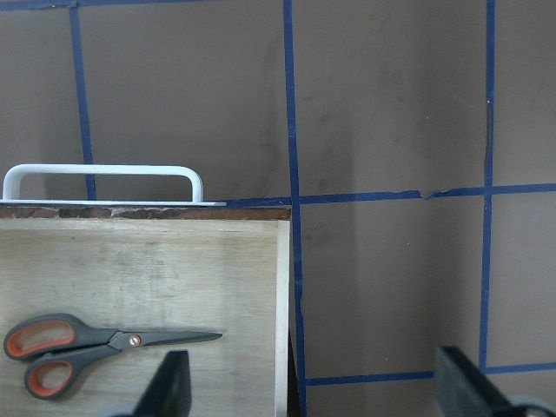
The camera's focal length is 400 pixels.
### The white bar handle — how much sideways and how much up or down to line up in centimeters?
24 cm to the left, 7 cm up

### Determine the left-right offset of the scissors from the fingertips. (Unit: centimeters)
20 cm to the left

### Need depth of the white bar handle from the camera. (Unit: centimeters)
34 cm

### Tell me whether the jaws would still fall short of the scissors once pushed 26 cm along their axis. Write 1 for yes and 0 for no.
0

